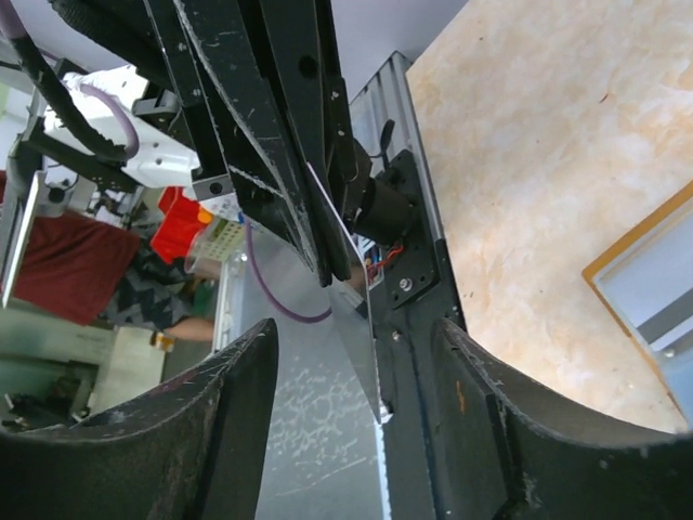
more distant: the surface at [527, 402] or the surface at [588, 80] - the surface at [588, 80]
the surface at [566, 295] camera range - 34 centimeters
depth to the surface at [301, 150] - 17 centimeters
